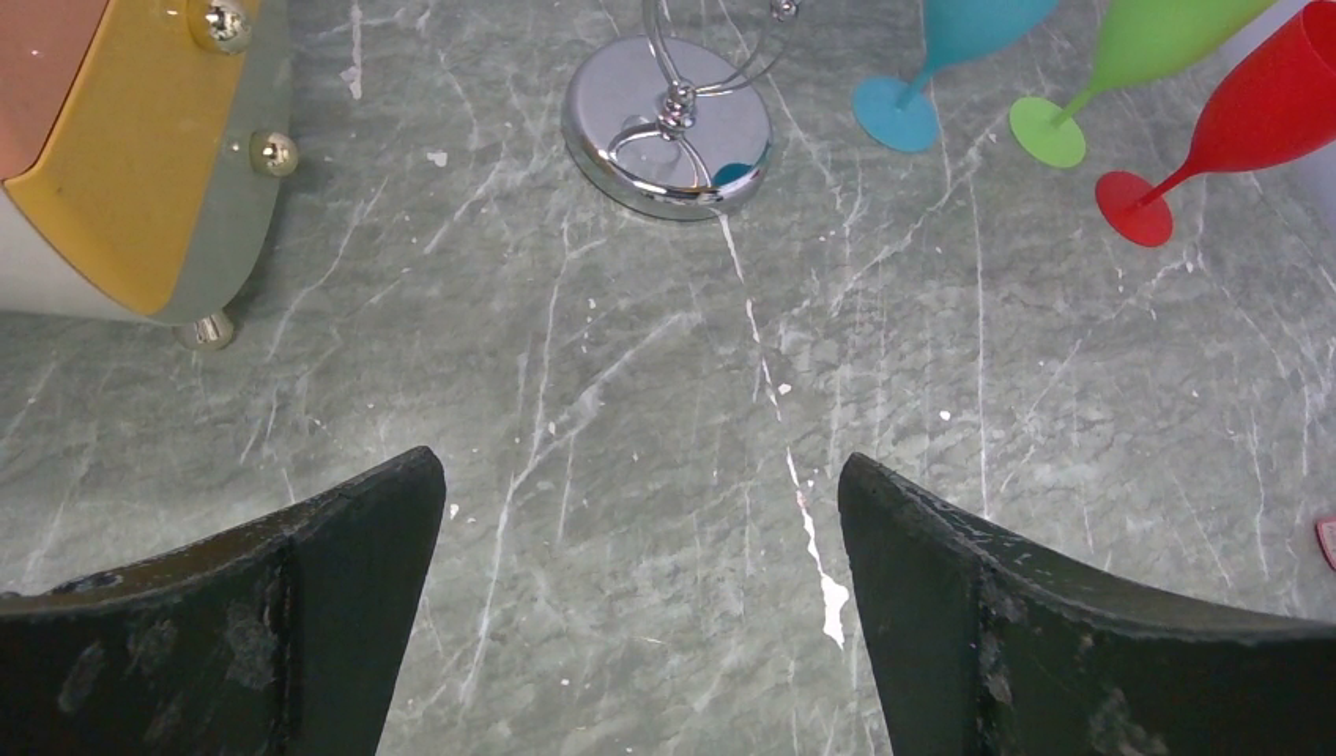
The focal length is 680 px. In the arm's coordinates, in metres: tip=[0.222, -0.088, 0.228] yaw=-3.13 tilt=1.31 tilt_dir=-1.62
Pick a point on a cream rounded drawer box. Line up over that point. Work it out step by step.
Cream rounded drawer box: pixel (145, 82)
Going straight down, the gripper lands at: (545, 587)
Error right in the image ≈ -0.164 m
Error up in the image ≈ 0.143 m
Image right, in the arm's axes = (cos(yaw), sin(yaw)) = (cos(-3.13), sin(-3.13)) = (-1.000, -0.012)
Image up, in the arm's axes = (-sin(yaw), cos(yaw)) = (0.012, -1.000)
Move = error right × image right + error up × image up = -0.164 × (-1.000, -0.012) + 0.143 × (0.012, -1.000) = (0.166, -0.141) m
New position = tip + move = (0.222, -0.088) + (0.166, -0.141) = (0.388, -0.229) m
Length of the move = √(0.166² + (-0.141)²) = 0.218 m
Lined up before the move (within 0.02 m)? 0.218 ≥ 0.02, so no
